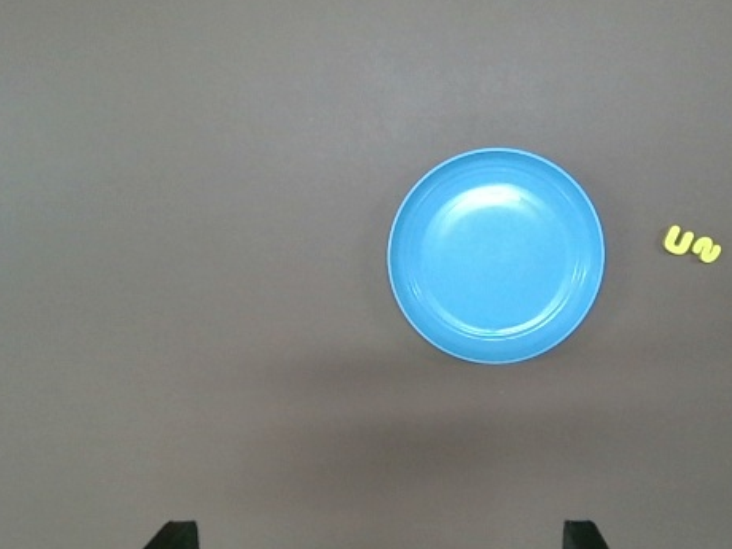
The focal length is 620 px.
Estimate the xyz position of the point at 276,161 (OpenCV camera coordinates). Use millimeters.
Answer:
(-83, -106, 594)

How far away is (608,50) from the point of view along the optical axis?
0.543 m

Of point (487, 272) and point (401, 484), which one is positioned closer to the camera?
point (487, 272)

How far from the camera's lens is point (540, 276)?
1.862 ft

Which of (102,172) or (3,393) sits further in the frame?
(3,393)

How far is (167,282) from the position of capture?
0.622m

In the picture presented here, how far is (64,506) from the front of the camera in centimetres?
66.5

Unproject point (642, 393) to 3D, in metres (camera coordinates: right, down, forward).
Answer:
(0.269, 0.116, 0.573)

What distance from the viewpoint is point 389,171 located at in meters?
0.582

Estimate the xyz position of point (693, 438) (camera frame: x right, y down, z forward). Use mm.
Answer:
(321, 161, 571)

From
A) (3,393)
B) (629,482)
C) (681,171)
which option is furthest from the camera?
(3,393)

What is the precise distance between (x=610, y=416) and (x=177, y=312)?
438 mm

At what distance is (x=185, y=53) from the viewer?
1.948ft

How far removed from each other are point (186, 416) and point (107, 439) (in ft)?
0.295

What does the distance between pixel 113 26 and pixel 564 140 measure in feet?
1.408

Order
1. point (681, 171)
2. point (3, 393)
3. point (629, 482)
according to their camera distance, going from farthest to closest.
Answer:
point (3, 393)
point (629, 482)
point (681, 171)

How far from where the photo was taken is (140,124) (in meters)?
0.607

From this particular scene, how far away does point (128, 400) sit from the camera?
0.642 metres

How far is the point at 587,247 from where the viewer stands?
552 mm

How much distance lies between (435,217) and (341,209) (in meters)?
0.090

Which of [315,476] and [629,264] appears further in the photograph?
[315,476]

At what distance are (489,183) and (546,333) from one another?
0.149 meters

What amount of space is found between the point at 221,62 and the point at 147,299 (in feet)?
0.782
